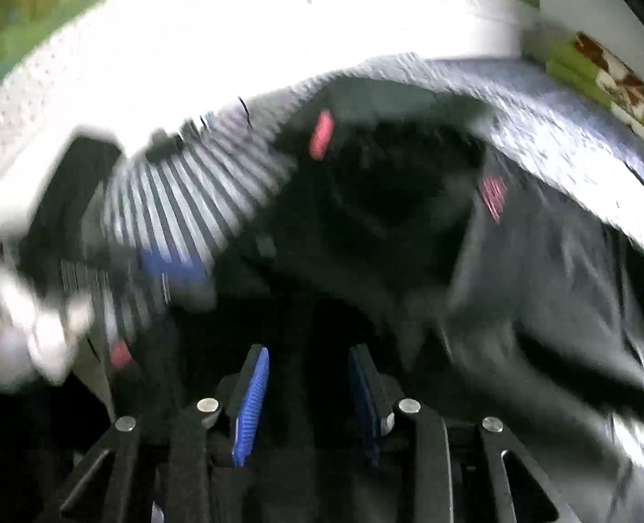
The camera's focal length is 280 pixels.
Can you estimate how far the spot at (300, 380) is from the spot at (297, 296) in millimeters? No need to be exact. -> 69 mm
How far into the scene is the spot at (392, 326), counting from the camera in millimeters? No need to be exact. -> 200 mm
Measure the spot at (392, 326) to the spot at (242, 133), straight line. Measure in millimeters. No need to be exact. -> 416 mm
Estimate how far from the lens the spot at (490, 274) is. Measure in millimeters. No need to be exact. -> 211 mm
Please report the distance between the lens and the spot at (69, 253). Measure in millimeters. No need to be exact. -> 135 mm
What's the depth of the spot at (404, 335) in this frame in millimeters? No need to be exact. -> 193 mm
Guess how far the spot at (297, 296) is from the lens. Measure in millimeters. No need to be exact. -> 227 mm
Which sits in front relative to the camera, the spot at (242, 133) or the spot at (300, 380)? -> The spot at (300, 380)
